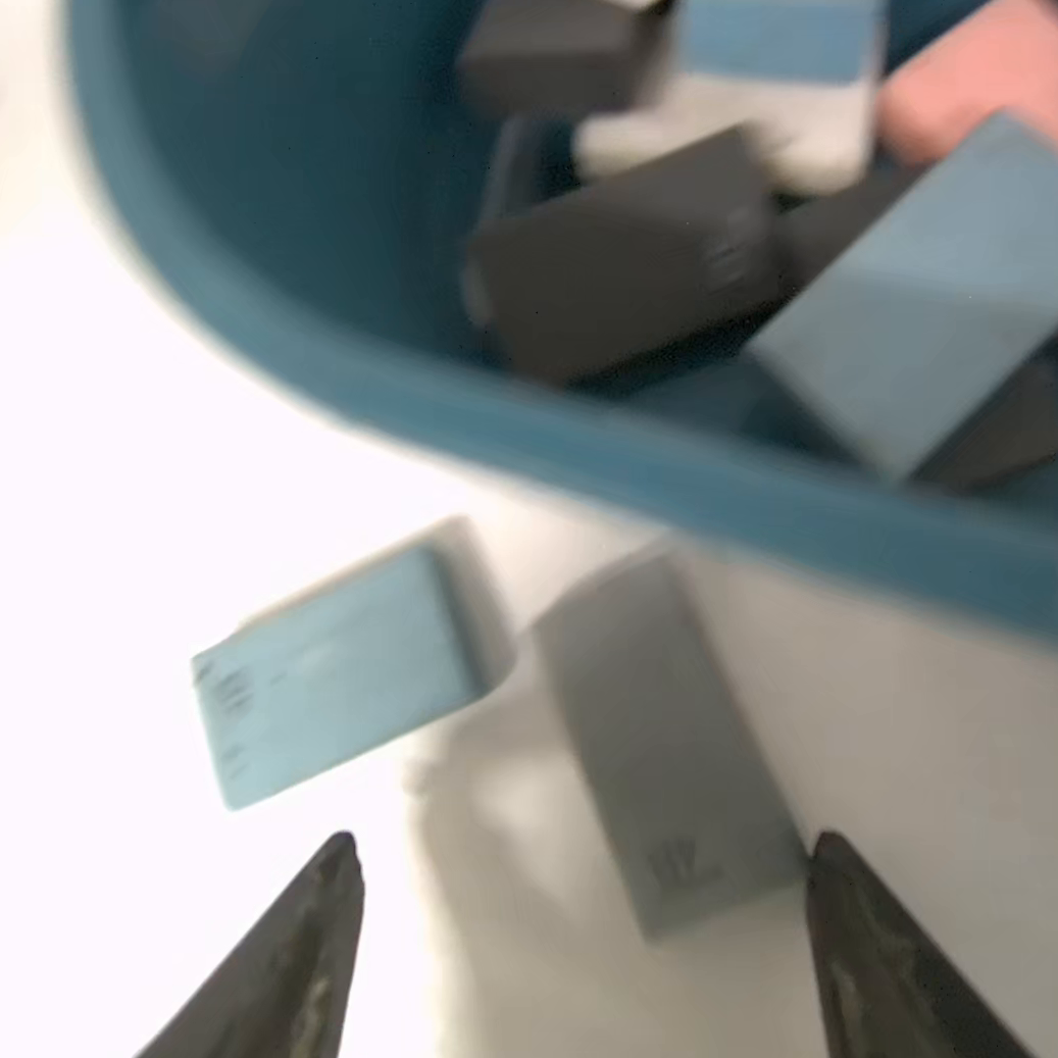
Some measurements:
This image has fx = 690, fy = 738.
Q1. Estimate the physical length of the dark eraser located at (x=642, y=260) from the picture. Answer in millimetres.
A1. 43 mm

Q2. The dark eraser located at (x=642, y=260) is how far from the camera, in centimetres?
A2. 9.9 cm

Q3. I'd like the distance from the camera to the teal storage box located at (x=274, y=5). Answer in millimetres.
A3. 82 mm

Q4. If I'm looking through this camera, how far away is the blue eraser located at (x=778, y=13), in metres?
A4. 0.089 m

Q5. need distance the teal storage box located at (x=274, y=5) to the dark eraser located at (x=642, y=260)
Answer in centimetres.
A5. 5.4 cm

